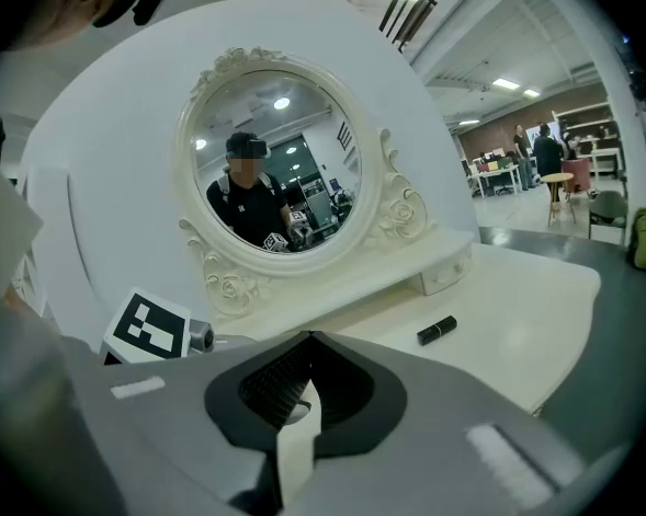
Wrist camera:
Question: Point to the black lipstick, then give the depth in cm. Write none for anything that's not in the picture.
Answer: (434, 329), 24.6 cm

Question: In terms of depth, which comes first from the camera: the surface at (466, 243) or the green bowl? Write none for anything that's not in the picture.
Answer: none

